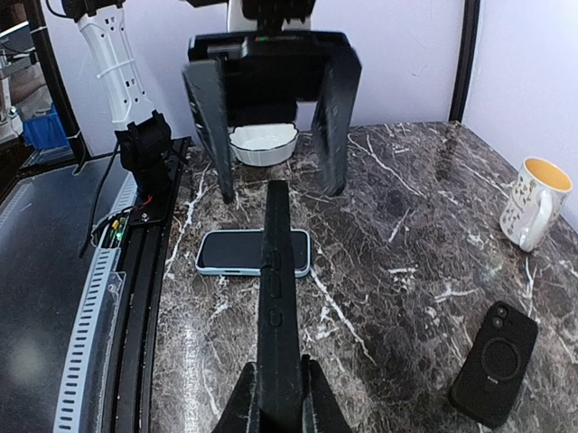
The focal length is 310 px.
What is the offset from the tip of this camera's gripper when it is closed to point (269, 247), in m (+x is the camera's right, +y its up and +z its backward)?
(-0.005, 0.040, -0.026)

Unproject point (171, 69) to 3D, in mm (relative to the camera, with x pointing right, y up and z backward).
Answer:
(-237, 322, -591)

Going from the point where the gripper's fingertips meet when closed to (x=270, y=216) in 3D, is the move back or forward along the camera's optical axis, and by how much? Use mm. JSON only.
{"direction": "forward", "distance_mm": 48}

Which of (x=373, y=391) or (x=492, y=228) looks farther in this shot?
(x=492, y=228)

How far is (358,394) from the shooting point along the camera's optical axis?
0.27 meters

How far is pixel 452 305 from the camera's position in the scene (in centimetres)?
33.1

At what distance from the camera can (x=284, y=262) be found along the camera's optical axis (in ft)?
0.37

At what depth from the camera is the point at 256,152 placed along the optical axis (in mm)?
552

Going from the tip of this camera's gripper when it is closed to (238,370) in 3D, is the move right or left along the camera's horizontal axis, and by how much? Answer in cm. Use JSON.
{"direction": "left", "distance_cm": 4.4}

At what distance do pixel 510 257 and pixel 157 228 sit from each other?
1.811ft

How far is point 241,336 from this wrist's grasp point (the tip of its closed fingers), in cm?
25.3

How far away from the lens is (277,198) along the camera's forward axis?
15.7 cm

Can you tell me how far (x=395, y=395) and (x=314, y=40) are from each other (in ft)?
1.04

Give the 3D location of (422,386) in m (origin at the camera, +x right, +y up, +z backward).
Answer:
(0.147, -0.175, -0.264)

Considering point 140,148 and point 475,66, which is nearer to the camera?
point 140,148

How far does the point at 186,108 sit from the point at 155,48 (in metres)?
0.16

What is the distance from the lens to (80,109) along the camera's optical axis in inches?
23.89

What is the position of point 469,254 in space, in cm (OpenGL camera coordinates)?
(27.1, -5.4, -38.6)

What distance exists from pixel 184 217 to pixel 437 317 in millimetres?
399

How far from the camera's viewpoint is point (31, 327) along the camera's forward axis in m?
0.33

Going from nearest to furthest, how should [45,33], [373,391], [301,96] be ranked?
1. [301,96]
2. [373,391]
3. [45,33]

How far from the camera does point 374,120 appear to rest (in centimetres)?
75.5

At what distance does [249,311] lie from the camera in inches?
13.89

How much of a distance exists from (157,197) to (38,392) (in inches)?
14.77

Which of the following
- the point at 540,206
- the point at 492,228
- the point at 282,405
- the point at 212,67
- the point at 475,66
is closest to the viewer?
the point at 282,405

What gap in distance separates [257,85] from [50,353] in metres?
0.41

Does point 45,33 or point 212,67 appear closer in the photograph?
point 212,67
